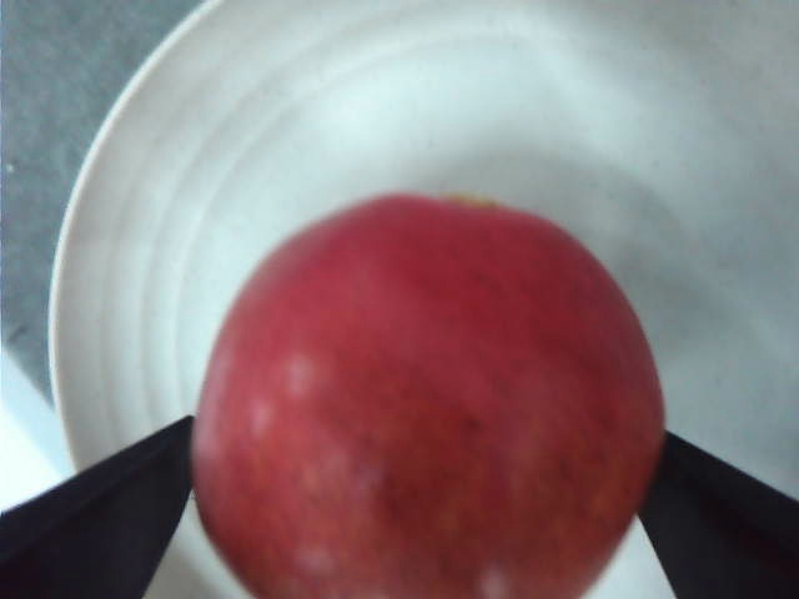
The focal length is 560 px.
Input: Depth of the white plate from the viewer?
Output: 5 in
